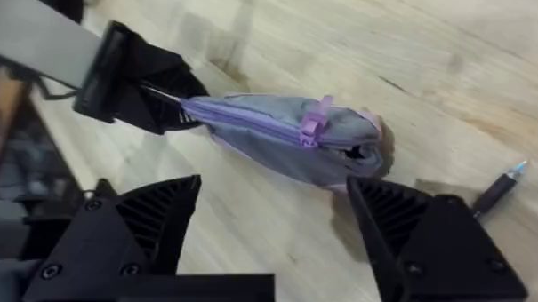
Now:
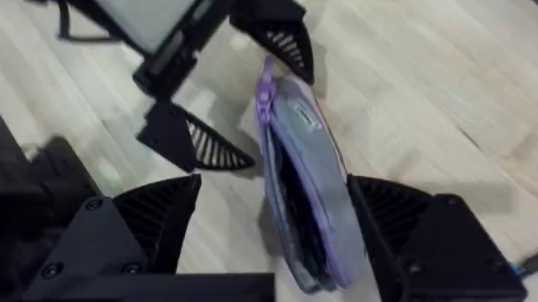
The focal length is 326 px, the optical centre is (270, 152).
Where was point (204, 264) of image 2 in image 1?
[203, 261]
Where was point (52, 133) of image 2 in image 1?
[99, 178]
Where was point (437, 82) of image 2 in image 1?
[352, 40]
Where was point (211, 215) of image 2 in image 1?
[201, 217]
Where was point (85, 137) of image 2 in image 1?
[118, 175]
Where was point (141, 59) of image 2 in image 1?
hidden
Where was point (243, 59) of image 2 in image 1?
[203, 77]
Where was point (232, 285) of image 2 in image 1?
on the gripper
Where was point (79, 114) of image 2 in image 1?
[113, 158]
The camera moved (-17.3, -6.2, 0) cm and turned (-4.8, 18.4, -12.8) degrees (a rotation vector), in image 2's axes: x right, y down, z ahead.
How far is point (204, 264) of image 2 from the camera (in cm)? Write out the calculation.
Match in image 1: (203, 261)
Lens distortion: small
With the camera's turn undone = (203, 261) rotated by (4.8, -18.4, 12.8) degrees = (62, 212)
Shift in x = 62 - 204 = -142 px
Pixels from centre = 62 - 270 = -208 px
Depth = (focal length * move right - pixels from centre * move ahead) / shift = (326 * (-17.3) - (-208) * 0) / (-142) = (-5639.8 - 0) / (-142) = -5639.8 / (-142) = 39.7 cm
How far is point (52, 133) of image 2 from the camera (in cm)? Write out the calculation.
Match in image 1: (99, 178)
Lens distortion: small
With the camera's turn undone = (99, 178) rotated by (4.8, -18.4, 12.8) degrees = (-67, 91)
Shift in x = -67 - 52 = -119 px
Pixels from centre = -67 - 270 = -337 px
Depth = (focal length * move right - pixels from centre * move ahead) / shift = (326 * (-17.3) - (-337) * 0) / (-119) = (-5639.8 - 0) / (-119) = -5639.8 / (-119) = 47.4 cm
